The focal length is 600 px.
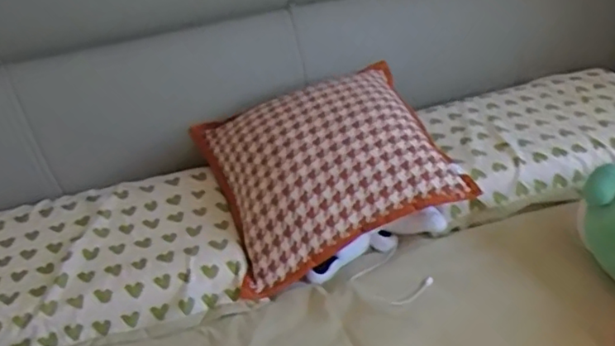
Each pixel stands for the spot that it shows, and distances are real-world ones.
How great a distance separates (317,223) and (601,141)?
24.56 inches

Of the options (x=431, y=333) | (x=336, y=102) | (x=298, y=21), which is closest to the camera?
(x=431, y=333)

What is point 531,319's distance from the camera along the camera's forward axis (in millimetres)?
927

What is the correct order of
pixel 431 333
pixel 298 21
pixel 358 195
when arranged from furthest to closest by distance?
pixel 298 21 → pixel 358 195 → pixel 431 333

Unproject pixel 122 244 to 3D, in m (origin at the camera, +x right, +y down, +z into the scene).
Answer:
(-0.323, 0.125, 1.053)

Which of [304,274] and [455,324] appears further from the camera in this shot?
[304,274]

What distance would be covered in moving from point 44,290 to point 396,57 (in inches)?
38.64

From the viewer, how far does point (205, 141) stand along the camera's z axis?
1227 mm

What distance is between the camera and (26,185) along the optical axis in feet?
4.50

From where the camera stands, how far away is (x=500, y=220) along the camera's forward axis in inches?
43.92

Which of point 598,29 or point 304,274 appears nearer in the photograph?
point 304,274

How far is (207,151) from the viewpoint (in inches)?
48.43

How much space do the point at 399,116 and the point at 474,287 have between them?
34.4 cm

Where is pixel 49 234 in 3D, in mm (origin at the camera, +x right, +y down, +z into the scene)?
(-466, 111, 1085)

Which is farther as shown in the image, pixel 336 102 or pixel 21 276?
pixel 336 102

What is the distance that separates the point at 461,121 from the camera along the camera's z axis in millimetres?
1309

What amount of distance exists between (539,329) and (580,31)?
1.12 meters

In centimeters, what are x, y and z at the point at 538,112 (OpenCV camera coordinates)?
(50.4, -13.3, 131.3)

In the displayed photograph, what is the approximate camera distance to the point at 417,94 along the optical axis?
1.63 metres

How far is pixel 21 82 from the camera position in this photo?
3.638ft

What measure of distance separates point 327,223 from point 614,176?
468 mm

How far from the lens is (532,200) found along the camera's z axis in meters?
1.13

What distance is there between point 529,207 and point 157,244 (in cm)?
68.5
